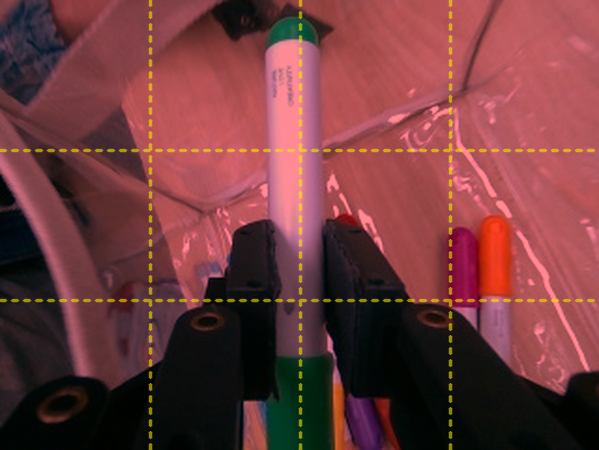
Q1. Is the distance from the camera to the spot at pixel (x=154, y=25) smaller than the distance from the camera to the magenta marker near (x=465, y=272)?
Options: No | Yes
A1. Yes

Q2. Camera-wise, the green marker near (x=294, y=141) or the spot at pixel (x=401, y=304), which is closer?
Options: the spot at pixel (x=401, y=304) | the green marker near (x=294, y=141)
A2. the spot at pixel (x=401, y=304)

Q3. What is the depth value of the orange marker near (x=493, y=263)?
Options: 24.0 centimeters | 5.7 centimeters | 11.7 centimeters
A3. 24.0 centimeters

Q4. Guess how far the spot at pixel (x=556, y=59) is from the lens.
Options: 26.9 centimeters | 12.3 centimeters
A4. 26.9 centimeters

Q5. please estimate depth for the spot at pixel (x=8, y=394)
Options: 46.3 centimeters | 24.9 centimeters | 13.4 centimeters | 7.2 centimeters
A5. 24.9 centimeters

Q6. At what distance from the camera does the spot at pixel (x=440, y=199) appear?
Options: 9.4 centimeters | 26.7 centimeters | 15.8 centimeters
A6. 26.7 centimeters

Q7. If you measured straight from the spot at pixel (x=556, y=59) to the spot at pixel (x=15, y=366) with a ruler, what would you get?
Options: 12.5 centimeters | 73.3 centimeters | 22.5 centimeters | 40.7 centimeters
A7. 40.7 centimeters

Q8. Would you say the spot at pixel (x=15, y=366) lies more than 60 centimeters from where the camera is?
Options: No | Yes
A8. No

